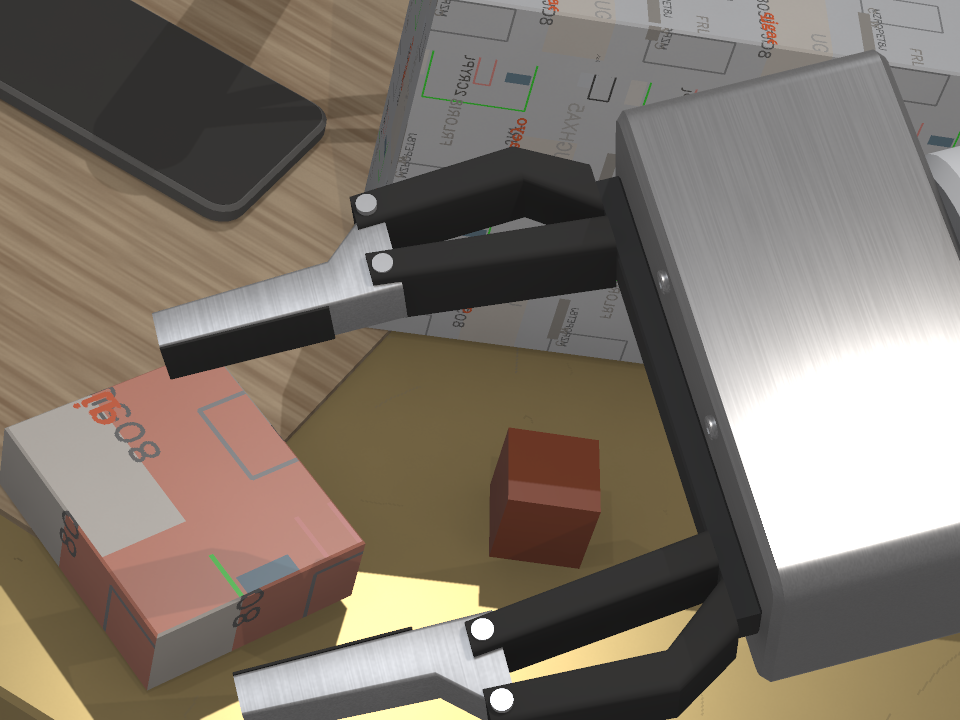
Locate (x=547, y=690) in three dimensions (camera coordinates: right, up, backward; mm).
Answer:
(13, -64, -497)

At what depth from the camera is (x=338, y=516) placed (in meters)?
0.798

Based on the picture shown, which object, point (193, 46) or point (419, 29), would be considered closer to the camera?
point (419, 29)

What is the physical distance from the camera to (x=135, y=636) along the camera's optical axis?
2.518 feet

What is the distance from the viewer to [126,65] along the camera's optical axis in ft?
3.103

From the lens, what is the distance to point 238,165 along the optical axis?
0.923 m

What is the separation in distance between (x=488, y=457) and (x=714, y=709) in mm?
118

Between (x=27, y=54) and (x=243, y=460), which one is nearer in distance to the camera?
(x=243, y=460)

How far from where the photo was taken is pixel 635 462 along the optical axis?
2.891ft

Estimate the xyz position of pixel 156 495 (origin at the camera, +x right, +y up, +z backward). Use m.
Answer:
(-0.100, -0.042, -0.789)

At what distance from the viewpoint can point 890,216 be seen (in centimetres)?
51.9

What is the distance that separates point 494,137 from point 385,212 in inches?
11.19

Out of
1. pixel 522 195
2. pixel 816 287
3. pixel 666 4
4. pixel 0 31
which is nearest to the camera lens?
pixel 816 287

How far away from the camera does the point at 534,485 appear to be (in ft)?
2.705

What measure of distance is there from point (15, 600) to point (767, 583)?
0.361m

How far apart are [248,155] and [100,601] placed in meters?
0.211

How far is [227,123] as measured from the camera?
3.071 feet
